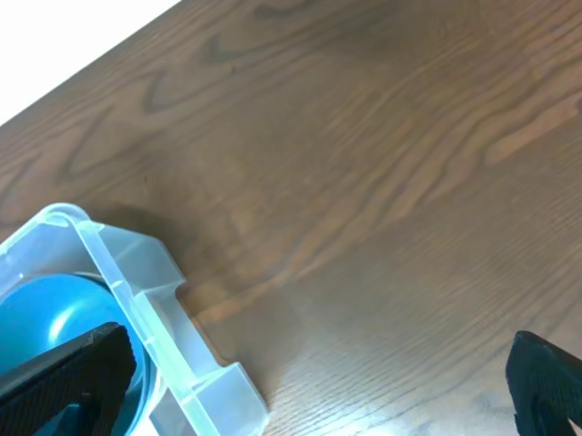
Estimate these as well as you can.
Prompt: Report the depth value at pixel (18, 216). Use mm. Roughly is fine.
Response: About 501 millimeters

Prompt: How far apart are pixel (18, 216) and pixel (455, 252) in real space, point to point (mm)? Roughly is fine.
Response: About 513 millimeters

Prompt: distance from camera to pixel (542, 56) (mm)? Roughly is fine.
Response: About 368 millimeters

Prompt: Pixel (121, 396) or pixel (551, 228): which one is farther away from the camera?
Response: Pixel (551, 228)

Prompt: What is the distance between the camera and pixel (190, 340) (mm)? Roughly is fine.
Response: About 410 millimeters

